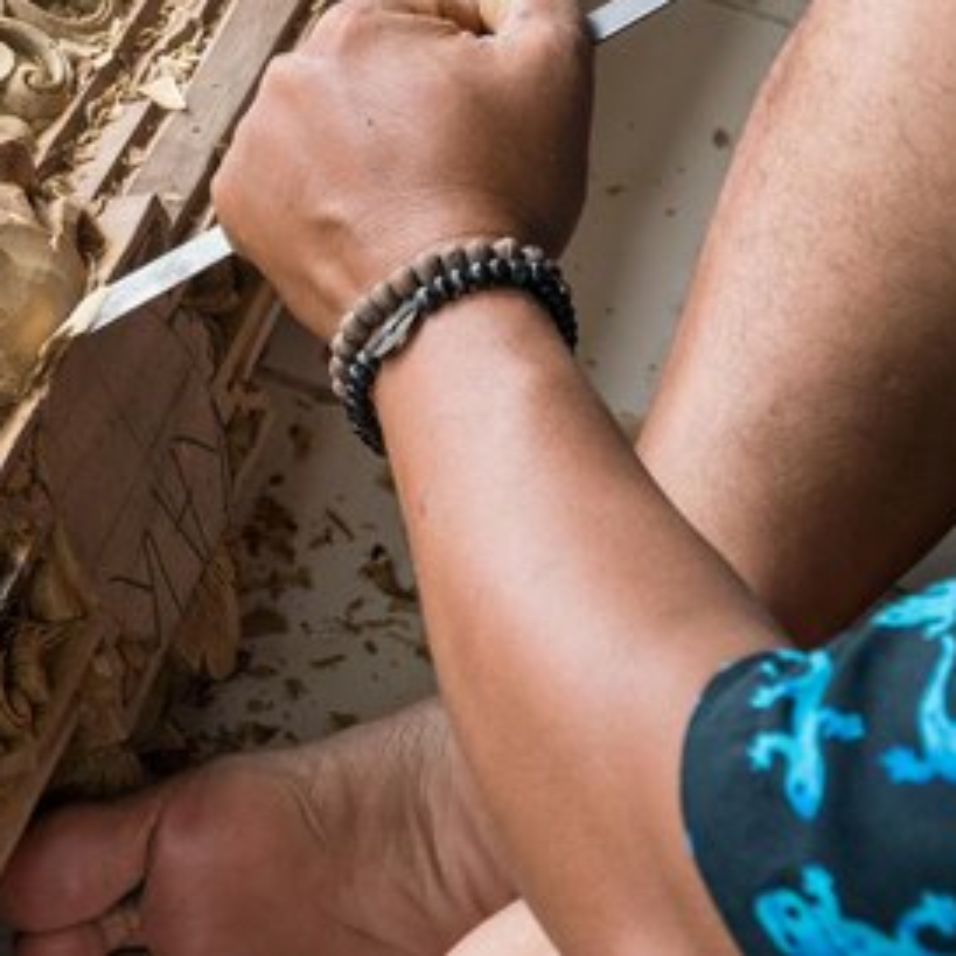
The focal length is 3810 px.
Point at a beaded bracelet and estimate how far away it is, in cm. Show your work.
Location: (421, 299)
Endpoints: (330, 372), (544, 253)
Apparent size = sqrt((544 - 330)**2 + (372 - 253)**2) = 245 px
Actual size ~ 6.6 cm
Depth = focal length * actual size / apparent size = 3810 * 6.6 / 245 = 102.6 cm
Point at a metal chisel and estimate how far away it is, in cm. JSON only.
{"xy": [218, 243], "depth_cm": 118.2}
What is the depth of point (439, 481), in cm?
99.9
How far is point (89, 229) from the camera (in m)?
1.260
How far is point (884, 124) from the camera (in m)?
1.268
